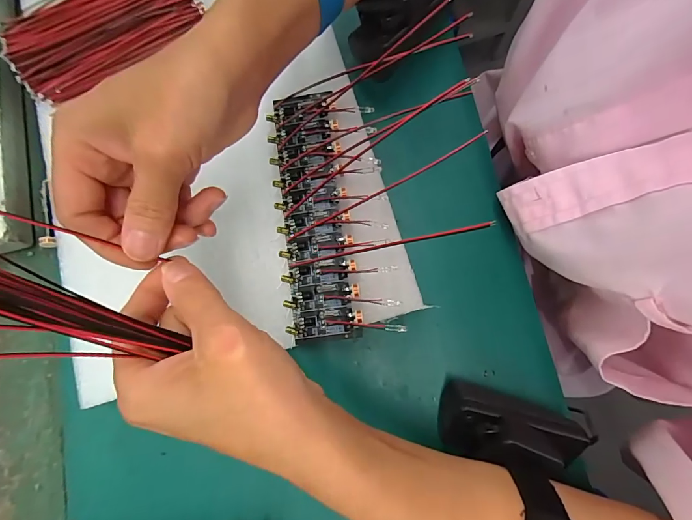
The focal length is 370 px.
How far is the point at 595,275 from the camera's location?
0.188 meters

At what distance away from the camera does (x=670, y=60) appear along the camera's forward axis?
159 millimetres

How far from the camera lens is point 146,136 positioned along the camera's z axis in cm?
14.1

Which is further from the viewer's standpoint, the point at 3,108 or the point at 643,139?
the point at 3,108

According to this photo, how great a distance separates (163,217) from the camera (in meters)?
0.161

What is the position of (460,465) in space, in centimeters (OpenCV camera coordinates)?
(5.2, 9.4, 17.1)

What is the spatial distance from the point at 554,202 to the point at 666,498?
0.151 m

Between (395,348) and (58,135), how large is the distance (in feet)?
0.649

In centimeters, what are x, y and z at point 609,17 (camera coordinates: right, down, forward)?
(12.8, -11.8, 18.2)

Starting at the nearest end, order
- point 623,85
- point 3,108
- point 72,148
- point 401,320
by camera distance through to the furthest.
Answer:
point 72,148
point 623,85
point 401,320
point 3,108

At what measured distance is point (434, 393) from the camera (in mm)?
233

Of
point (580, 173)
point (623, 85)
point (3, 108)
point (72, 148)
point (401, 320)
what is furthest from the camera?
point (3, 108)

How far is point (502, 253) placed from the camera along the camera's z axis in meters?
0.240

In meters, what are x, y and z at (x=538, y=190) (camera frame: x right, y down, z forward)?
(0.108, -0.039, 0.210)

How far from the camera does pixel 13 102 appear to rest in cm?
26.1

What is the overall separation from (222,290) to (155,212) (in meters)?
0.088

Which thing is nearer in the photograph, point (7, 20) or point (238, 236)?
point (238, 236)

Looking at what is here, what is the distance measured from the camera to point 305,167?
24.7 cm

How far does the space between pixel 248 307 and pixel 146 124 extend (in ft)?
0.408

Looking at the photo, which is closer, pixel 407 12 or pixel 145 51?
pixel 407 12

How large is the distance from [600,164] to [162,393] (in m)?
0.225

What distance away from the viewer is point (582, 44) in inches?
7.61

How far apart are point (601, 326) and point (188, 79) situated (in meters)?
0.246
